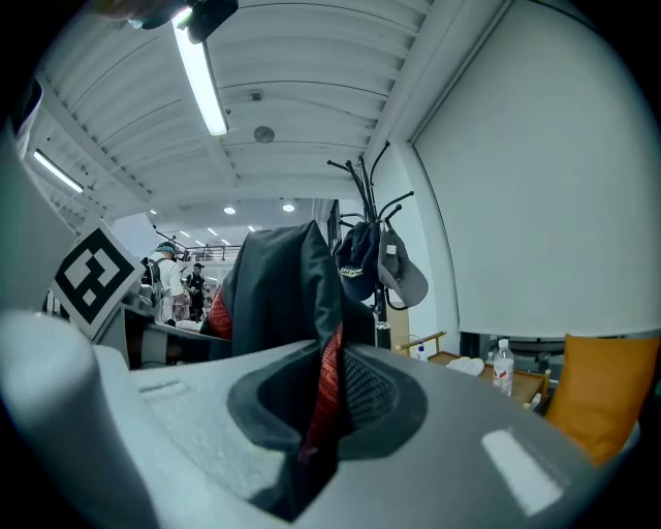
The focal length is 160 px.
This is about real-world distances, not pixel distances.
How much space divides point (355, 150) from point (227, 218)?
2.891m

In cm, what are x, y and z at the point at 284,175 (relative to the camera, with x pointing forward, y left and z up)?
(217.5, 72.7, 137.6)

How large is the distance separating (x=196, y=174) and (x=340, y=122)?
217.8cm

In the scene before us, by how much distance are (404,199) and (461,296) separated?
927 millimetres

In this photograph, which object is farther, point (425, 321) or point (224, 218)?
point (224, 218)

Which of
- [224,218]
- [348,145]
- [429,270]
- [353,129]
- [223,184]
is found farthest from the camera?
[224,218]

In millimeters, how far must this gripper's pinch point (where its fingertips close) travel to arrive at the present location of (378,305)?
464

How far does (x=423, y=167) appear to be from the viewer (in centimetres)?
123.8

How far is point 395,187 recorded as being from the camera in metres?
1.406

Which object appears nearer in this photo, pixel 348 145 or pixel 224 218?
pixel 348 145

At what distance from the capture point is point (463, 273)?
927 mm

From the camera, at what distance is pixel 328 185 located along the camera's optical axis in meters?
2.315

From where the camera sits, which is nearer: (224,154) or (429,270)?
(429,270)

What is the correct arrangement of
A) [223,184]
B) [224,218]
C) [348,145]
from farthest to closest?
[224,218] → [223,184] → [348,145]

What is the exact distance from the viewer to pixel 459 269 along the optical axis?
37.98 inches

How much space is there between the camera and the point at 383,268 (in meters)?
0.462

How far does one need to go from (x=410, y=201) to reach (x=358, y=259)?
3.369ft

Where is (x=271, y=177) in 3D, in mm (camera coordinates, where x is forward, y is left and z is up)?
(2170, 944, 1357)

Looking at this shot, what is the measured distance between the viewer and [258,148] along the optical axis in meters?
1.627

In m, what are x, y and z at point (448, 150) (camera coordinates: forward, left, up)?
(0.918, -0.951, 0.922)

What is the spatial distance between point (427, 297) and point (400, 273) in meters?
0.736

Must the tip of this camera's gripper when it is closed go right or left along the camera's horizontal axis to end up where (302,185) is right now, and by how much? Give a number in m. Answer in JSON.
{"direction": "left", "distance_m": 0.449}

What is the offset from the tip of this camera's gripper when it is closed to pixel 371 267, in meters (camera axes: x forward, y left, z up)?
(0.398, -0.138, 0.042)

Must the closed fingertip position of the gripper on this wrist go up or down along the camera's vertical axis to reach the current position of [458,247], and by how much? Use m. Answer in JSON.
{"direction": "up", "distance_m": 0.175}

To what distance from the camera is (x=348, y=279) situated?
529mm

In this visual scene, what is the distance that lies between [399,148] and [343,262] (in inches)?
59.31

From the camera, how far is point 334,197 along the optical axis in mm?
2406
